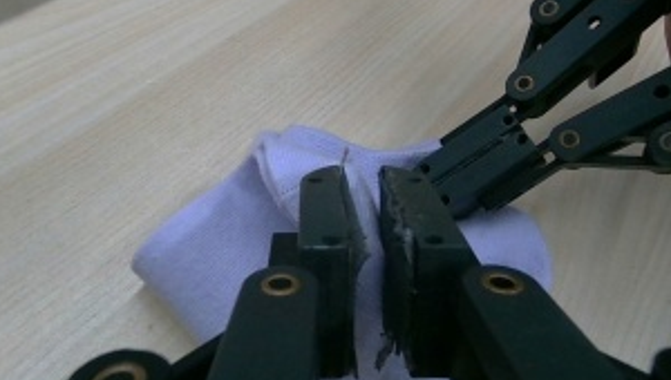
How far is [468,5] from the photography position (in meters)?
0.240

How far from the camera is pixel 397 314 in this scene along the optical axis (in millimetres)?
83

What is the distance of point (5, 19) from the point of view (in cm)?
16.0

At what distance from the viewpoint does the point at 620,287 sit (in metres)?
0.176

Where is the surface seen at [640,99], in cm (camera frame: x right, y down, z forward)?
(7.6, -2.3, 12.2)

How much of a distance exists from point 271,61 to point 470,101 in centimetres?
8.4

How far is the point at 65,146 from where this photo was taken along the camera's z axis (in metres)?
0.144

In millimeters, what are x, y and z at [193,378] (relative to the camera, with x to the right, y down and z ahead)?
(-18, 24, 63)

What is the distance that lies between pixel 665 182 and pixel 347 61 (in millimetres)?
146

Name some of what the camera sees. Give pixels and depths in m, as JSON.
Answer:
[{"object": "sock", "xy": [206, 240], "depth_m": 0.114}]

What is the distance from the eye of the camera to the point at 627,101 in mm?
123

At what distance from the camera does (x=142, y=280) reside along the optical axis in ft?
0.427

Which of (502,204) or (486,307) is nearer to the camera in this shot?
(486,307)

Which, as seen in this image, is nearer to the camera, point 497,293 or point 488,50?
point 497,293

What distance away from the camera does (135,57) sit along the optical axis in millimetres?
167

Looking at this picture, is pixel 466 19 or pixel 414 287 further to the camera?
pixel 466 19

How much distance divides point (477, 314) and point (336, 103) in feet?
0.425

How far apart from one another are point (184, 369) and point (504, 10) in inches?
9.49
